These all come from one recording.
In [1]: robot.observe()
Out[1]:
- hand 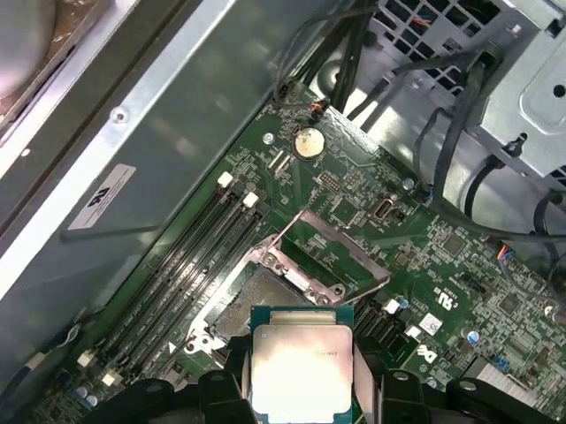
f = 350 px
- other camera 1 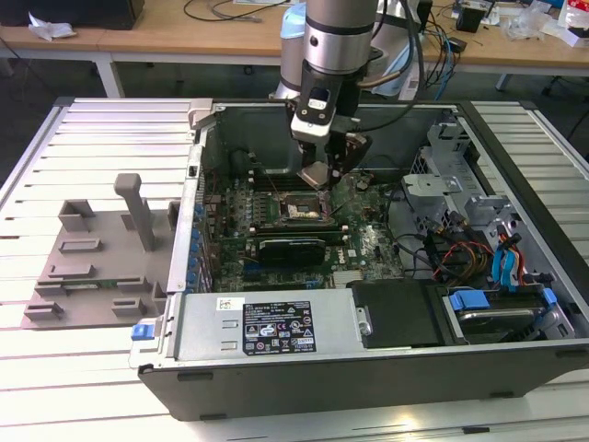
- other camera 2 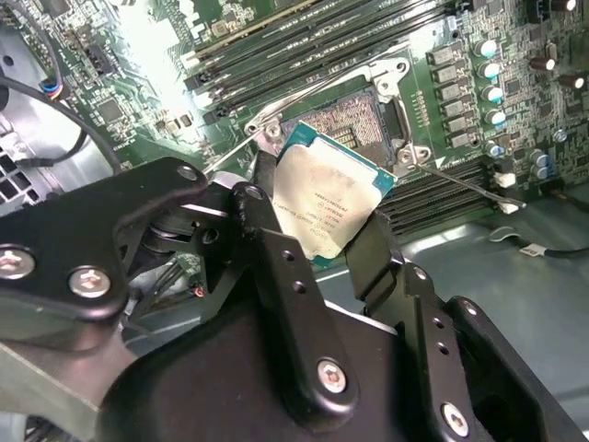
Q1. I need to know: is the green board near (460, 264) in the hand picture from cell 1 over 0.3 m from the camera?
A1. nope

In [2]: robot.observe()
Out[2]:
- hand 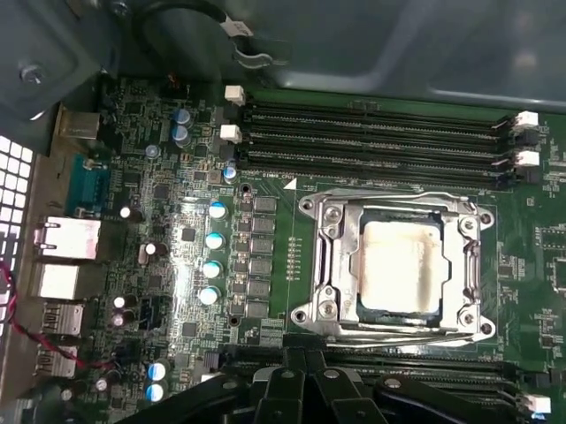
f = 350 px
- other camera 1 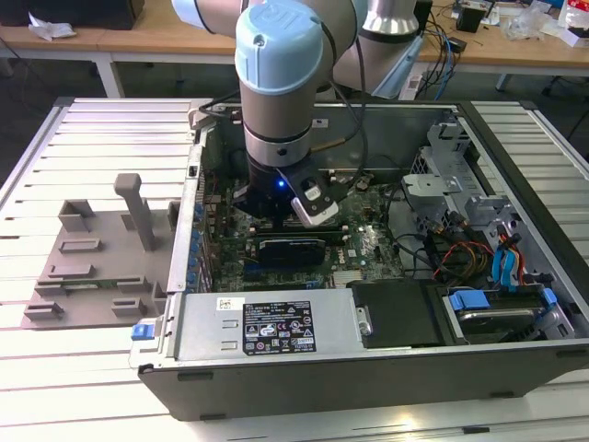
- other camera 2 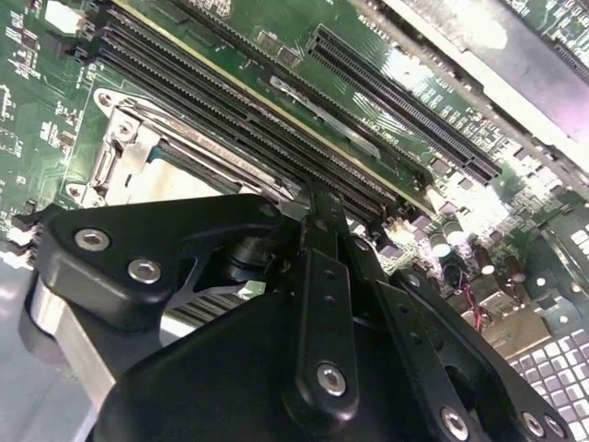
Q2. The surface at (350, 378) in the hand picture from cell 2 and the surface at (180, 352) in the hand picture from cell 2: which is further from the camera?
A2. the surface at (180, 352) in the hand picture from cell 2

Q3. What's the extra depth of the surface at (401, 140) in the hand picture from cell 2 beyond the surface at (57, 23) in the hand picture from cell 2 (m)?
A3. roughly 0.074 m

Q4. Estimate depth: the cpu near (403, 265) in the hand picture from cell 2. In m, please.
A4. roughly 0.173 m

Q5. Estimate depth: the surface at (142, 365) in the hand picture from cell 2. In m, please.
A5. roughly 0.170 m

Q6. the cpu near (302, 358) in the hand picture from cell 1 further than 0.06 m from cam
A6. yep

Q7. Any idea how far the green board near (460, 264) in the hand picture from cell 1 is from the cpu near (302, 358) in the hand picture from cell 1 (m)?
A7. roughly 0.158 m

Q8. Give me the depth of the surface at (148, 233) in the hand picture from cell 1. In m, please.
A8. roughly 0.218 m

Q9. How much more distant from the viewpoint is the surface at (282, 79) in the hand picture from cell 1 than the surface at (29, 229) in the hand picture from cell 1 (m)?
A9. roughly 0.145 m

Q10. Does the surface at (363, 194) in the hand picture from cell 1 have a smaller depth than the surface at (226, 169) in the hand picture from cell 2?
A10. nope

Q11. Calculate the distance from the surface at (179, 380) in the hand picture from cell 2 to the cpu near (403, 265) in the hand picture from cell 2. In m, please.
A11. roughly 0.123 m

